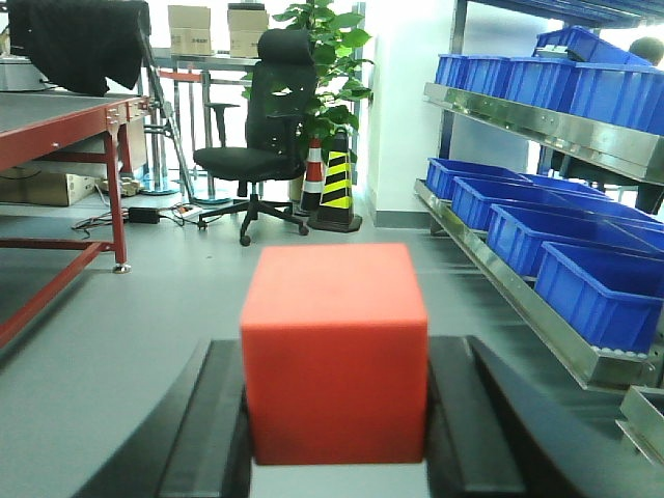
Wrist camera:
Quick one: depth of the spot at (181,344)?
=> About 196.0 cm.
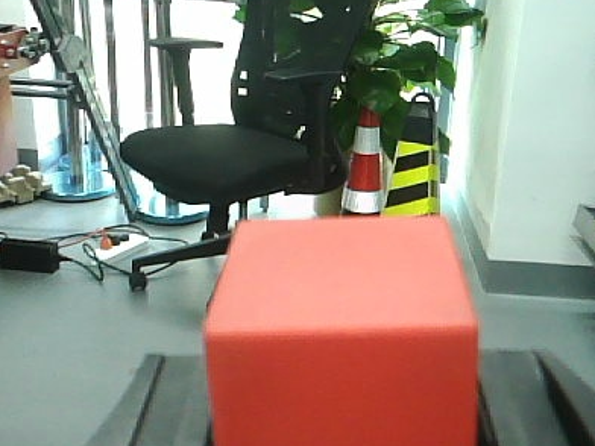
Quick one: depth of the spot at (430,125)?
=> About 220.9 cm.
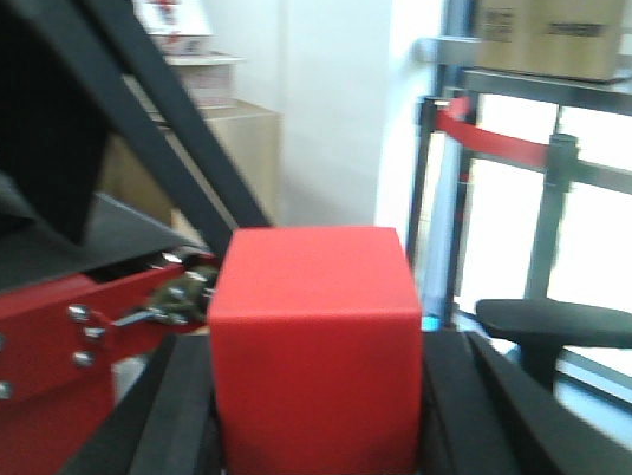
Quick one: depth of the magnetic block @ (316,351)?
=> About 9.2 cm.
